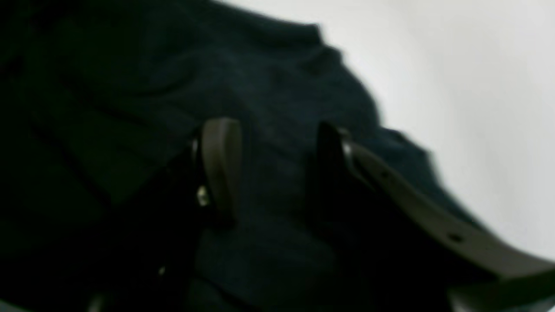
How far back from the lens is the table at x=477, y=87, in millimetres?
152 millimetres
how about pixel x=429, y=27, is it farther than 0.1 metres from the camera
yes
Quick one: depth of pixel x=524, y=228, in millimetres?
129 millimetres
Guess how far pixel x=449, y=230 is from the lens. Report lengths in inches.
2.2 inches
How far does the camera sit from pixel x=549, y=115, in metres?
0.150 metres
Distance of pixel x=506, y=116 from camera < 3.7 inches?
no
